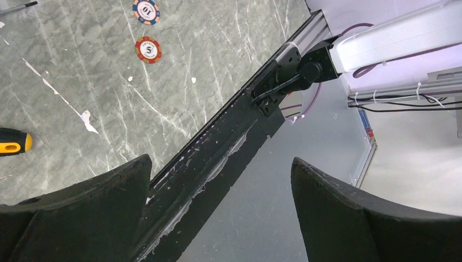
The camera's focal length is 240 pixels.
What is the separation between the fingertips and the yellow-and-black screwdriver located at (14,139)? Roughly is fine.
24 centimeters

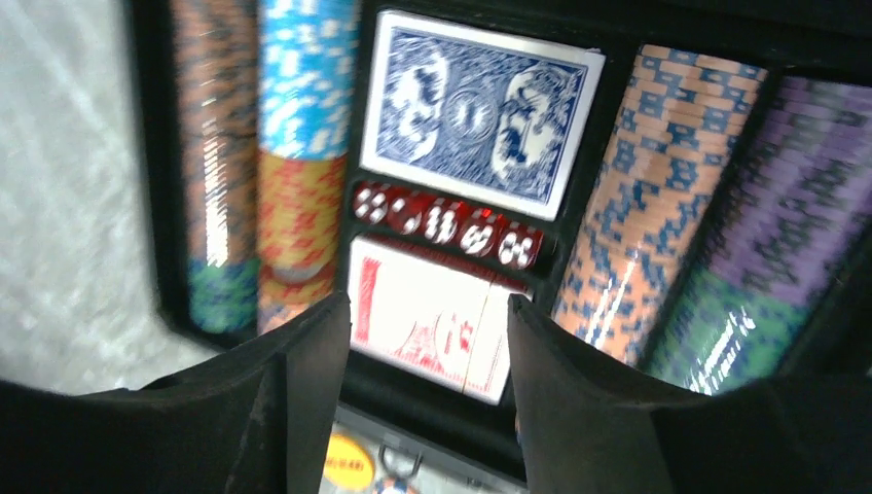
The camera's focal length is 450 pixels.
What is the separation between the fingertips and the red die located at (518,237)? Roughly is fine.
6 centimeters

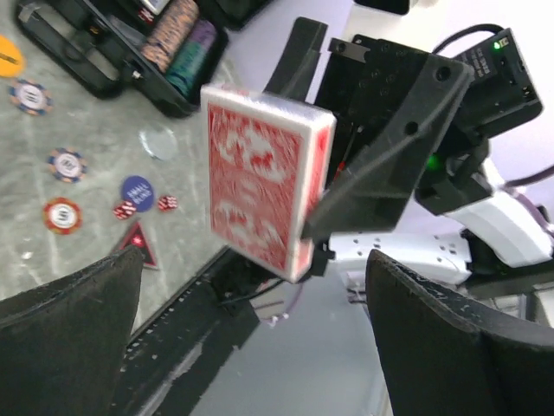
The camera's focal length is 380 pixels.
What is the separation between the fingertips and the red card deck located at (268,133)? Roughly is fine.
5 centimeters

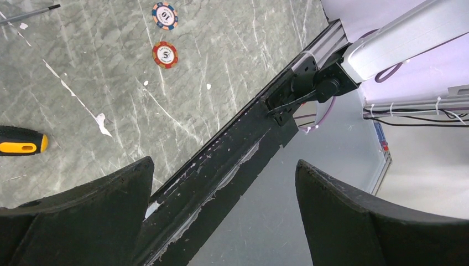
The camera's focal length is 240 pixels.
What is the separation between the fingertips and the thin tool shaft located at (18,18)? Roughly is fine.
30 centimeters

